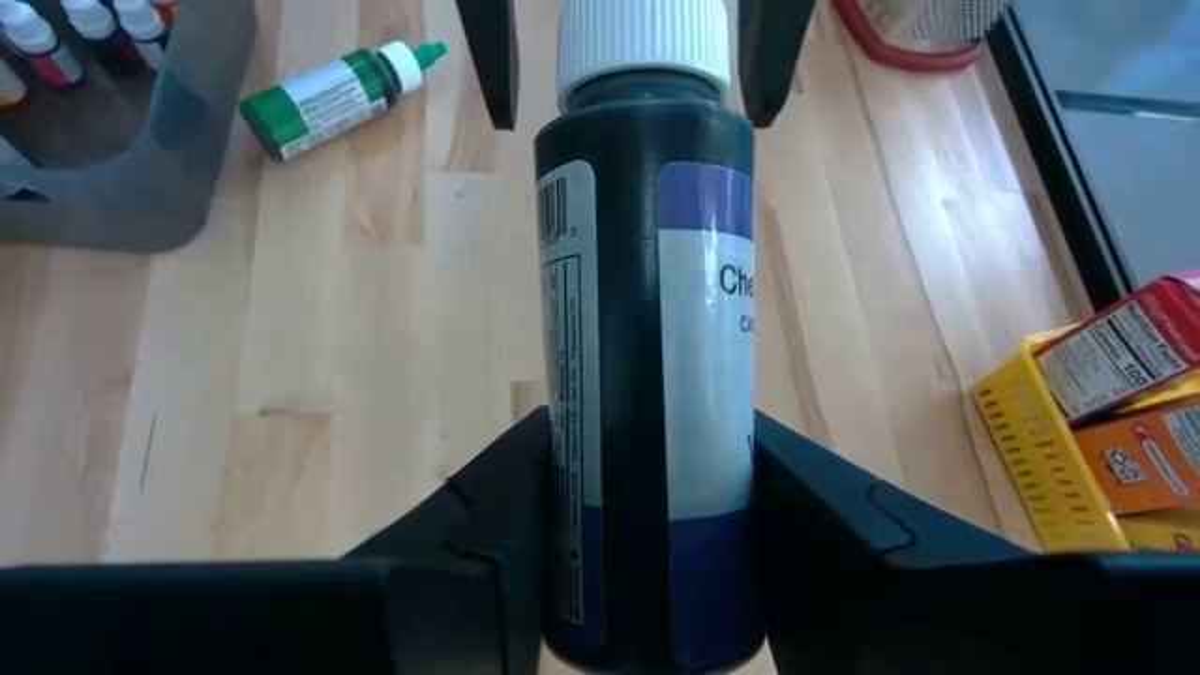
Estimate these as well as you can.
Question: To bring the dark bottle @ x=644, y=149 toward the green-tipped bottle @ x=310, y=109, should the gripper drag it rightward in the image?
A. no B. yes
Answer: A. no

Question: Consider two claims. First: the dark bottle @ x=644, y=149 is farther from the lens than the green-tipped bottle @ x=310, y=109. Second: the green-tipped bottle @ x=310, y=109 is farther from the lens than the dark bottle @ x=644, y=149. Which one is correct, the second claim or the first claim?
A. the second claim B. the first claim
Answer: A. the second claim

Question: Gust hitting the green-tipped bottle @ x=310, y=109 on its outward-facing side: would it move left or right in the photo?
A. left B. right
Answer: B. right

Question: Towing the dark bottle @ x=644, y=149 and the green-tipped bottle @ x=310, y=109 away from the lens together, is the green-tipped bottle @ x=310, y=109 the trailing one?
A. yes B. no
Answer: B. no

